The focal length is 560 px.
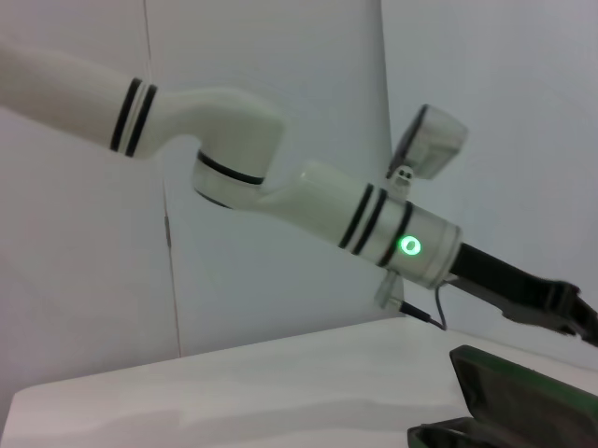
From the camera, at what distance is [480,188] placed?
72.8 centimetres

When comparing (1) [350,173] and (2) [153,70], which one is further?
(1) [350,173]

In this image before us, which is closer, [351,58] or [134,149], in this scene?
[134,149]

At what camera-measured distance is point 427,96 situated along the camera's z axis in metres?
0.796

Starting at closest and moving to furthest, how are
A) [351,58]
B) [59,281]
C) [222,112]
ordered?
[222,112]
[59,281]
[351,58]

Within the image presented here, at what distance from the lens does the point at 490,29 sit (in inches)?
26.58

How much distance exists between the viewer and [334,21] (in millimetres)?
841

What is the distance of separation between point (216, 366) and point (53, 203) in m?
0.283

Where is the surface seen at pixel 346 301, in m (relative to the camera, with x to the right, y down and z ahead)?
(0.066, 0.122, 0.915)

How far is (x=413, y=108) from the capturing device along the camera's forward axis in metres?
0.829

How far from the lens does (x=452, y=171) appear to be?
0.770 metres

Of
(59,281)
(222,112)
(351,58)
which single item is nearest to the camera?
(222,112)

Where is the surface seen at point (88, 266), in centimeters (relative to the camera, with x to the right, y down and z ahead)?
(-27.3, 5.2, 71.6)

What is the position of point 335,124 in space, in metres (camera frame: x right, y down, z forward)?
(0.046, -0.154, 0.862)

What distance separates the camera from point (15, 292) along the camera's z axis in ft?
2.233

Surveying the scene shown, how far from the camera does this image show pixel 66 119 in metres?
0.367

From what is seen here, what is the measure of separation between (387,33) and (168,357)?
1.876ft

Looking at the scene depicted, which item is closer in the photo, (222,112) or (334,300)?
(222,112)

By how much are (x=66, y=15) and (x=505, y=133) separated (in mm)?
542

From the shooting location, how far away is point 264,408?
579 millimetres

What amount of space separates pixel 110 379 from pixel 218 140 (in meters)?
0.431

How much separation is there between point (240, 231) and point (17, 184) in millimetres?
288

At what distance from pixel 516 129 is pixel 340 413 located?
0.377 metres
